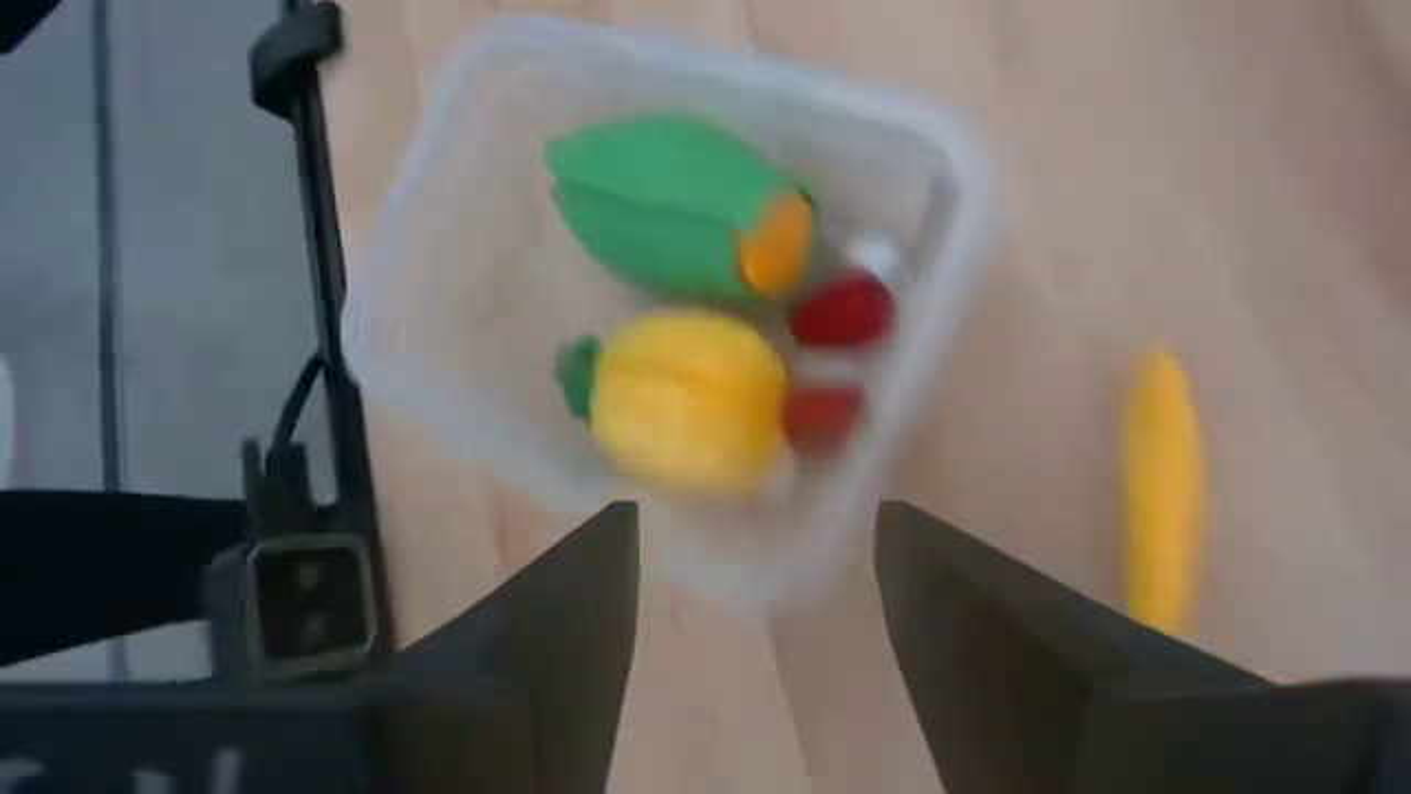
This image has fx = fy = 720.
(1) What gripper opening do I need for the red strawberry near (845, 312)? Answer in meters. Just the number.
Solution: 0.019
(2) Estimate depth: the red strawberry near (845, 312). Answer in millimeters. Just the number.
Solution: 194
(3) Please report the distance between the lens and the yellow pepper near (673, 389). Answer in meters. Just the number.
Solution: 0.176
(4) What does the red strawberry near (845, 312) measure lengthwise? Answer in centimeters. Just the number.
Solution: 2.8
